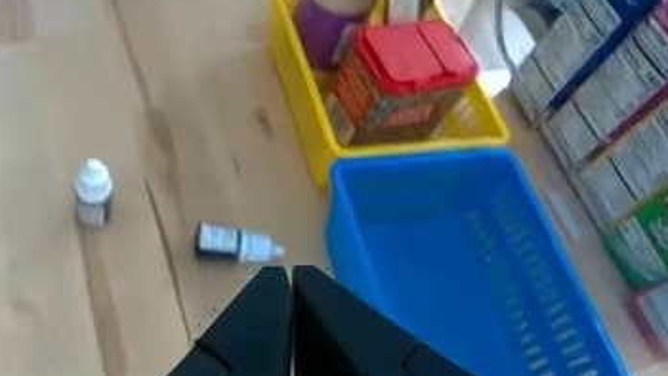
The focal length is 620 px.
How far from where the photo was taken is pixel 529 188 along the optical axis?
0.35m

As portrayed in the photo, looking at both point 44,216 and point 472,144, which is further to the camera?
point 472,144

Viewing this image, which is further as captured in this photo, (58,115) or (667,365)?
(667,365)

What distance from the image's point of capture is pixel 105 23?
39.9 cm

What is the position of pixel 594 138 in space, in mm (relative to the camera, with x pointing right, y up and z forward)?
(163, 31, 422)

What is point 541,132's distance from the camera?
18.27 inches

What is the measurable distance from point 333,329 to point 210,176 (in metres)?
0.29

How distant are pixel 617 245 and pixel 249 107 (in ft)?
0.81

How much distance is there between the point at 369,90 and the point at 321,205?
76mm

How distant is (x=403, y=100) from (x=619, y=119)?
0.482 ft

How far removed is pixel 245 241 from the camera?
32.7cm

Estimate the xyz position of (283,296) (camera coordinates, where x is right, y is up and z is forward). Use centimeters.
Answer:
(-0.8, -1.6, 9.1)

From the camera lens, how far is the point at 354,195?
346 mm

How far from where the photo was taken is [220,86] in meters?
0.40

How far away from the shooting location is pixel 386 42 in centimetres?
34.2

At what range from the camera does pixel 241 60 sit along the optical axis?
418 mm

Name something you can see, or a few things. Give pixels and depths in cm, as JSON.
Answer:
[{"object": "blue tray", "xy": [476, 292], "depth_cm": 37.2}]

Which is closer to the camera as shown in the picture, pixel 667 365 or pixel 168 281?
pixel 168 281
